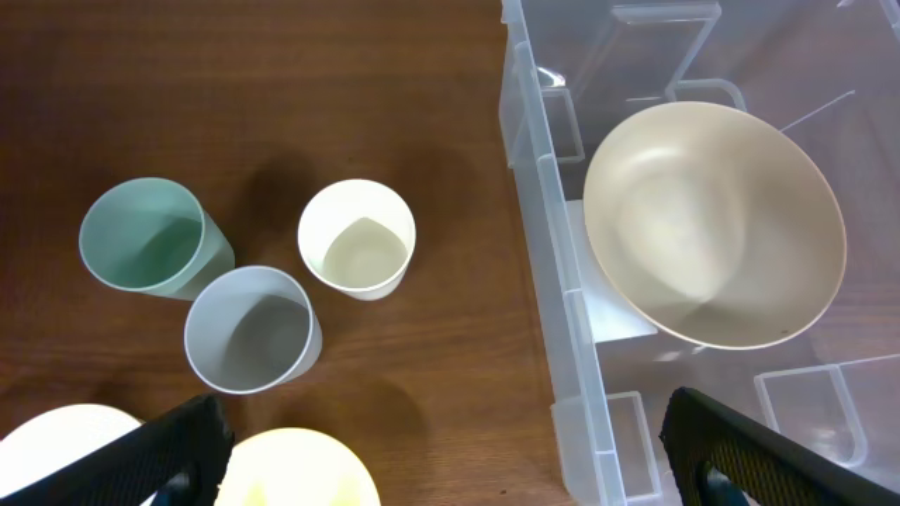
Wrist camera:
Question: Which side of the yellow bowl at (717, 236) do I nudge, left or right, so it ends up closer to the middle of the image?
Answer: right

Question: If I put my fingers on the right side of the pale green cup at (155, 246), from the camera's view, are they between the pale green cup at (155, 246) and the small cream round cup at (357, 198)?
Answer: yes

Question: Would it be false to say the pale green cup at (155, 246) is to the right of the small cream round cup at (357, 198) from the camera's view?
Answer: yes

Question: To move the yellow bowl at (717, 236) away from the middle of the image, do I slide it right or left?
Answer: right

